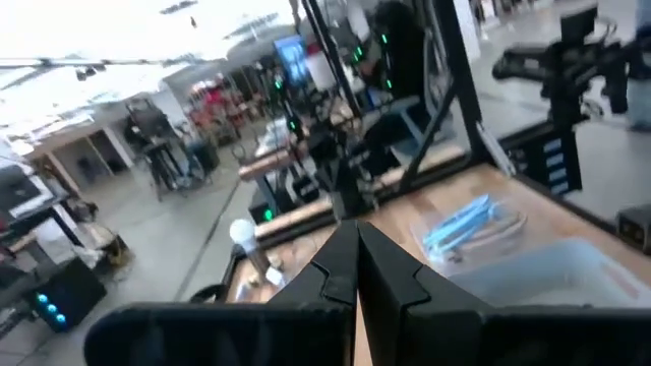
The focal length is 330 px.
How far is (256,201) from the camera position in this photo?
2459mm

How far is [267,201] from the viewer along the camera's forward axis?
2354mm

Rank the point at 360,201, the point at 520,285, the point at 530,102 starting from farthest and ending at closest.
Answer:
the point at 530,102
the point at 360,201
the point at 520,285

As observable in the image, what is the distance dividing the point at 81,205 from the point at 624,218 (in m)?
5.673

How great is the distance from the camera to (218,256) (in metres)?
3.223

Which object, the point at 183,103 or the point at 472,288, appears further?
the point at 183,103

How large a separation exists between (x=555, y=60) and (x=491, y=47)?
4294mm

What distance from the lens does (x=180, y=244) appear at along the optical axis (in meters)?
3.913

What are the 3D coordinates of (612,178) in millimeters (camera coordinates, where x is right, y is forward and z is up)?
(1718, 1964, 47)

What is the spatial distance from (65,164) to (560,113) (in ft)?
19.664

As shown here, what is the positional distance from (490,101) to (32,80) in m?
5.935

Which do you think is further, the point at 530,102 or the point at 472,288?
the point at 530,102

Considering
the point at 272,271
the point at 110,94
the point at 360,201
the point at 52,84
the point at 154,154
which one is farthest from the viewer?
the point at 154,154

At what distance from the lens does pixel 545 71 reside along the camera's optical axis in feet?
2.728

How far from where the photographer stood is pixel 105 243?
13.987 feet

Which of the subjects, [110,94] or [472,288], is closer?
[472,288]

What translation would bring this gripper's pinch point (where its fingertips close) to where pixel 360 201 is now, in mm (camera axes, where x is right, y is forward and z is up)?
(80, 799, -24)

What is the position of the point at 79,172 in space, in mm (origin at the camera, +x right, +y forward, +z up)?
(-3756, 4939, 211)

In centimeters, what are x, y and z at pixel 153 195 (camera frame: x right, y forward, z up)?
(-308.2, 578.3, -16.7)

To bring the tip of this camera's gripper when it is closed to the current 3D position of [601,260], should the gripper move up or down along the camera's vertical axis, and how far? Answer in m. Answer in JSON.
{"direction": "down", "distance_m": 0.072}

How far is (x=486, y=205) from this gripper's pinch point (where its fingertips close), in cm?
44.5

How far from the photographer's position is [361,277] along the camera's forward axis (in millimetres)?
88

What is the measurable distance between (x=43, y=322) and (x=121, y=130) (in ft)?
9.693

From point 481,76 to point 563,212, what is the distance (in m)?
4.435

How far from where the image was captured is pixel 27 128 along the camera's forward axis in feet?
14.442

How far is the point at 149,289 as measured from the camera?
3.184 meters

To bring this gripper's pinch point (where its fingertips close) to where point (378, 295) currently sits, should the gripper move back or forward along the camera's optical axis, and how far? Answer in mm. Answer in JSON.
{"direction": "back", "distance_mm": 34}
